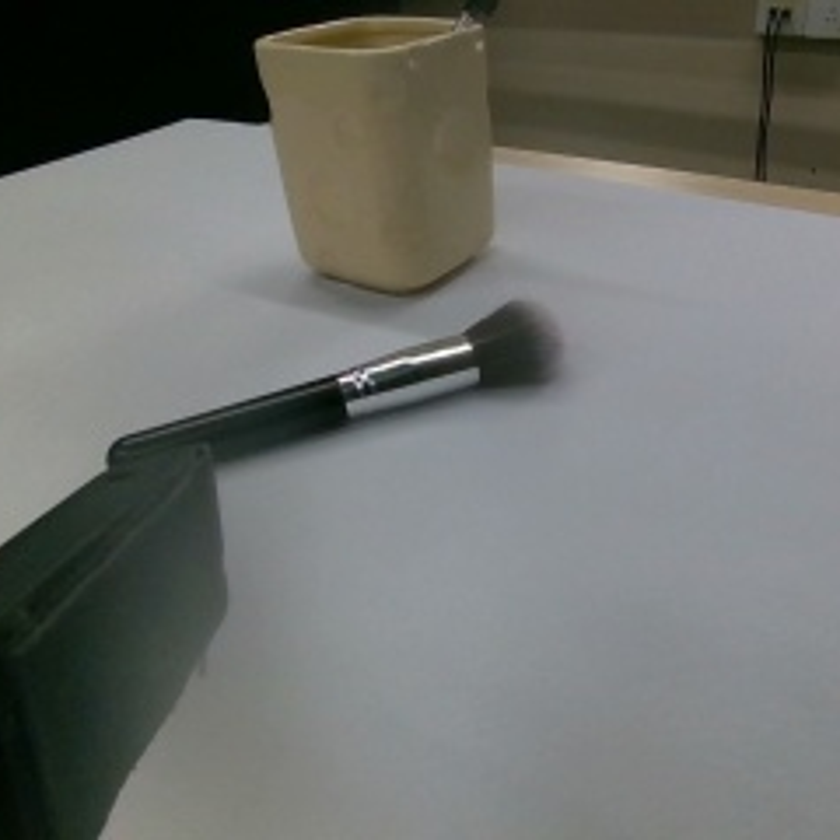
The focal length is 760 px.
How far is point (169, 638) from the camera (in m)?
0.075
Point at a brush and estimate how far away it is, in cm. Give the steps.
Position in the image: (498, 355)
Endpoints: (122, 438), (554, 335)
Span in the image = √((554 - 122)² + (438 - 335)²) = 444 px
Real span ≈ 15.6 cm
Distance from the camera = focal length × real span / span in the image = 760 × 15.6 / 444 = 26.7 cm
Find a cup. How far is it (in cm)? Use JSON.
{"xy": [376, 78], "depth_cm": 30.0}
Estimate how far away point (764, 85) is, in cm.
141.1
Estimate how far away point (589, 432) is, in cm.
26.6
